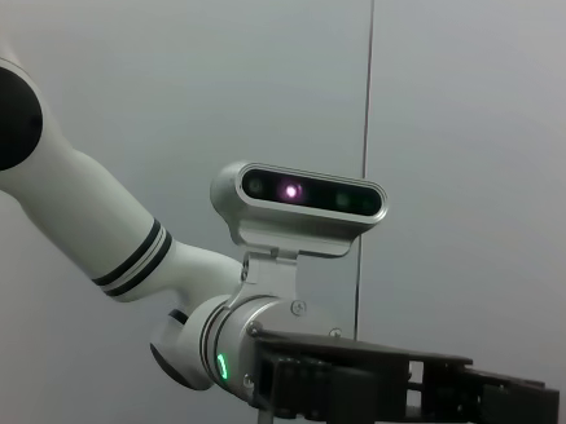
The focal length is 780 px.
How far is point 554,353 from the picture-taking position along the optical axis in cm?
80.7

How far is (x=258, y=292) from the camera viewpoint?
1.422 feet

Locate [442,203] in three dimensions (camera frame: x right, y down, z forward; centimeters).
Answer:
(15.8, -0.8, 78.0)

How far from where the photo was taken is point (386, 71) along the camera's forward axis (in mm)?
760

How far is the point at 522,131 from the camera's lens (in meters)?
0.778

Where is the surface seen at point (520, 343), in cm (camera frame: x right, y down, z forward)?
(24.0, 13.3, 80.2)

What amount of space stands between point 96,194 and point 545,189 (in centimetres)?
49.7

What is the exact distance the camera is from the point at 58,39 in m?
0.731

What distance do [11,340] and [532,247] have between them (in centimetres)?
51.6

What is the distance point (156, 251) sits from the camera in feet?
1.577

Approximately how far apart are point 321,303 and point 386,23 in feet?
0.919

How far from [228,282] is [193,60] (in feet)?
1.032

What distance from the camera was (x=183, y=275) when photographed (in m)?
0.492

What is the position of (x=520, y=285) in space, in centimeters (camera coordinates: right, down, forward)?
(23.8, 7.3, 79.5)

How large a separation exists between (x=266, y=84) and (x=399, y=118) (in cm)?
13.5

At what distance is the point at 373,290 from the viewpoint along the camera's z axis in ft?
2.568

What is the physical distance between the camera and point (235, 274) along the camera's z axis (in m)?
0.505
